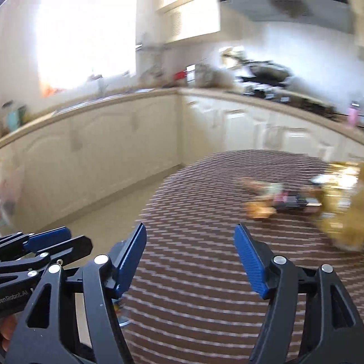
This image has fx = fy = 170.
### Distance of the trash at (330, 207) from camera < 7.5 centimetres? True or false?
False.

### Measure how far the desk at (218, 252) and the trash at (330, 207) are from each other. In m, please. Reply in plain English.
The distance of the desk at (218, 252) from the trash at (330, 207) is about 0.176 metres.

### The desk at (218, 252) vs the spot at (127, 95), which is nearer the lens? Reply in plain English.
Between the desk at (218, 252) and the spot at (127, 95), the one that comes first in depth is the desk at (218, 252).

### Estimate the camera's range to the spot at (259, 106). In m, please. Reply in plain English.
Relative to the camera, the spot at (259, 106) sits at a depth of 0.834 metres.

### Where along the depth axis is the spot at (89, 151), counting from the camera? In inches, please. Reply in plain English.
The z-distance from the camera to the spot at (89, 151) is 40.7 inches.

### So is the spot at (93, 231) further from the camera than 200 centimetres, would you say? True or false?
False.

